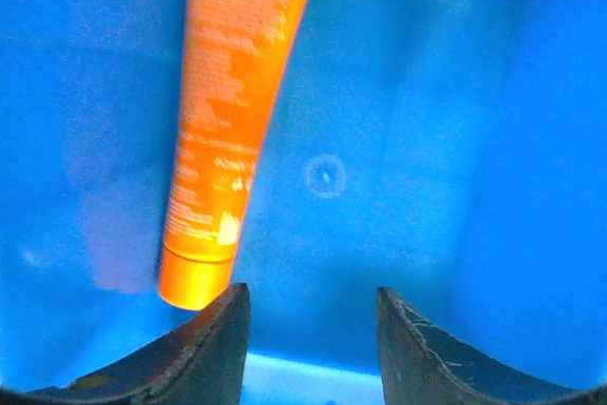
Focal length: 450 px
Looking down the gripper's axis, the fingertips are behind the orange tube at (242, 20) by 6.8cm.
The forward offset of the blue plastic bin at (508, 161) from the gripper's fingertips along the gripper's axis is 5.6cm.
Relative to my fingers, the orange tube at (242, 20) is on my left.
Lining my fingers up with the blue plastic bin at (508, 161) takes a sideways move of 7.7cm to the right.
